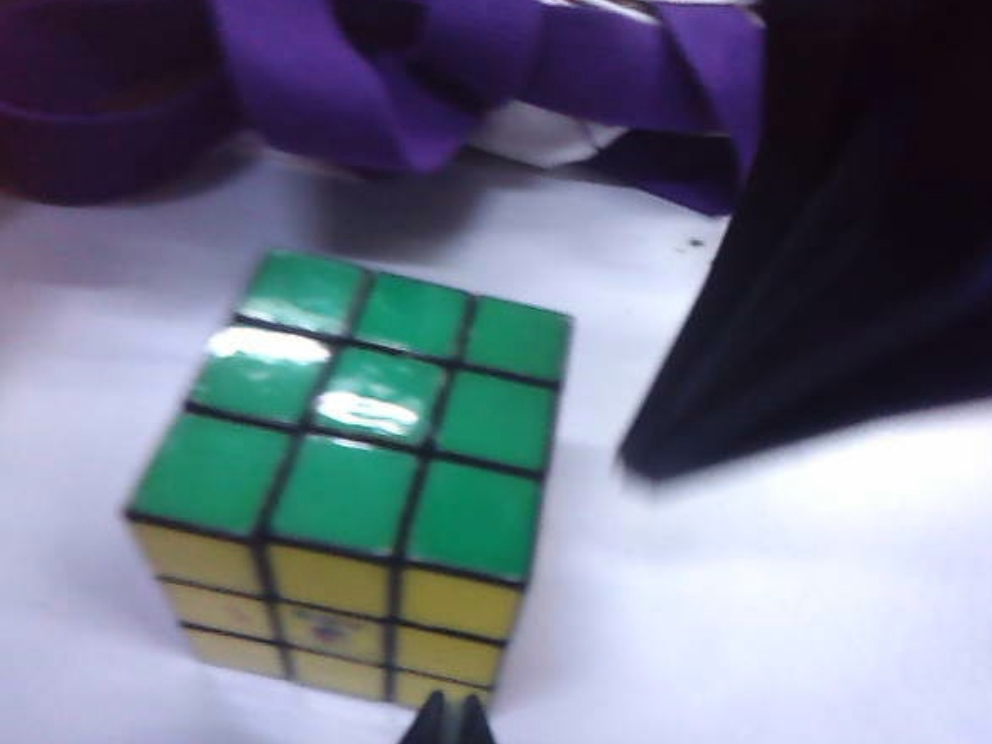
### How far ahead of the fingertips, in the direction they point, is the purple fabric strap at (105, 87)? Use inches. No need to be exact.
Projected onto the approach axis, the distance from the fingertips to the purple fabric strap at (105, 87) comes to 6 in.

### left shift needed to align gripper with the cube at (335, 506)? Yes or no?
yes

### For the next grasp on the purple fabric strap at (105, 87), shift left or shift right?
The purple fabric strap at (105, 87) lies to the gripper's left.

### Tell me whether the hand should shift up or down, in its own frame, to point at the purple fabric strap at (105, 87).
For pointing at the purple fabric strap at (105, 87), the required vertical shift in the gripper frame is up.

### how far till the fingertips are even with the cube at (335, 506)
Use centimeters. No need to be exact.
The approach depth from the fingertips to the cube at (335, 506) is about 2 cm.

